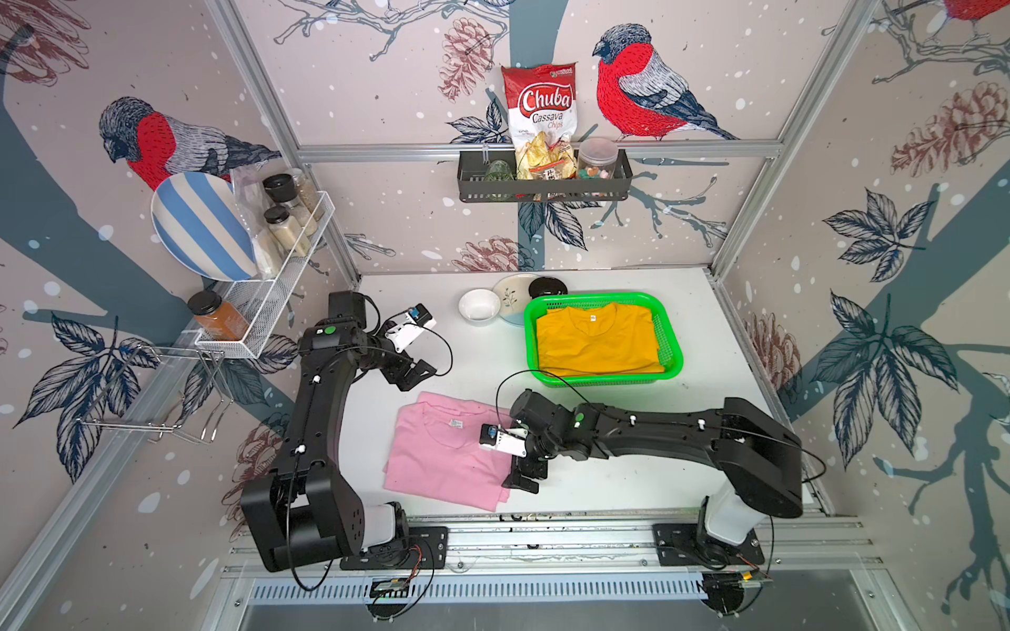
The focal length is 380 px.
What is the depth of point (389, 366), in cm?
70.2
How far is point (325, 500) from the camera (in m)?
0.400
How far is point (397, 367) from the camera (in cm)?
70.6
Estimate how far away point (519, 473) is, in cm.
70.0
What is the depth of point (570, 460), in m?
0.859
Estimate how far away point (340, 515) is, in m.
0.409
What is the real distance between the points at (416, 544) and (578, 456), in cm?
39.7
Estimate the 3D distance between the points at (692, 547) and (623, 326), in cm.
50.8
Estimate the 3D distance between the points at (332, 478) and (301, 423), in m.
0.088
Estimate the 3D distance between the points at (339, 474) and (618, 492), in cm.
61.8
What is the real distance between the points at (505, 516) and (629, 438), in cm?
41.0
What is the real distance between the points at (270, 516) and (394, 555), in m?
0.373
